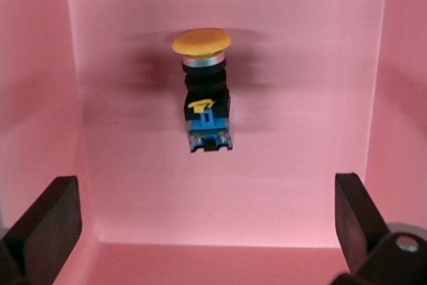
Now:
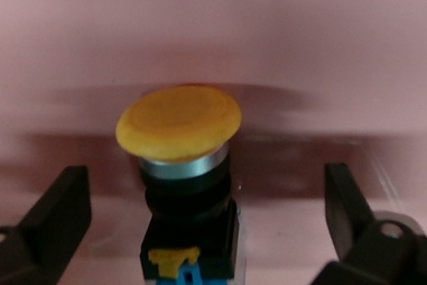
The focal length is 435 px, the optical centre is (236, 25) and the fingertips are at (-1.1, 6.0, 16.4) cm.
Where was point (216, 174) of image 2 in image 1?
[220, 66]
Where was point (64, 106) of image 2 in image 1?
[138, 42]
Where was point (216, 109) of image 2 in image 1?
[220, 36]
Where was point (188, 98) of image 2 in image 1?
[205, 33]
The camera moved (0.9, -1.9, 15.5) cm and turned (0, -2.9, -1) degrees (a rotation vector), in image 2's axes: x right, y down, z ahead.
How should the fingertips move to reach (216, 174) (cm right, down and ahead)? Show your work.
Match in image 1: (220, 66)
Lens distortion: small
With the camera's turn undone = (220, 66) rotated by (0, 2.9, 1) degrees = (241, 66)
Disparity in y = 66 − 174 = -108 px
Pixels from centre = 66 − 25 = 41 px
Depth = (focal length × move down − pixels from centre × move ahead) / disparity = (435 × (-1.9) − 41 × 15.5) / (-108) = (-826.5 − 635.5) / (-108) = -1462 / (-108) = 13.5 cm
Right of the camera = (x − centre x) × depth / focal length = (216 − 236) × 13.5 / 435 = -0.6 cm
Down from the camera = (y − centre y) × depth / focal length = (174 − 25) × 13.5 / 435 = 4.6 cm
From the fingertips = (right, down, depth) − fingertips = (-0.6, 4.6, 13.5) − (-1.1, 6.0, 16.4) = (0.5, -1.4, -2.9) cm
Between the fingers? maybe
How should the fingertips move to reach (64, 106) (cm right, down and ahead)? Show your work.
Match in image 1: (138, 42)
Lens distortion: small
With the camera's turn undone = (138, 42) rotated by (0, 2.9, 1) degrees = (161, 40)
Disparity in x = 161 − 64 = 97 px
Pixels from centre = 161 − 236 = -75 px
Depth = (focal length × move right − pixels from centre × move ahead) / disparity = (435 × 0.9 − (-75) × 15.5) / 97 = (391.5 − (-1162.5)) / 97 = 1554 / 97 = 16.0 cm
Right of the camera = (x − centre x) × depth / focal length = (64 − 236) × 16.0 / 435 = -6.3 cm
Down from the camera = (y − centre y) × depth / focal length = (106 − 25) × 16.0 / 435 = 3.0 cm
From the fingertips = (right, down, depth) − fingertips = (-6.3, 3.0, 16.0) − (-1.1, 6.0, 16.4) = (-5.2, -3.0, -0.4) cm
Between the fingers? no
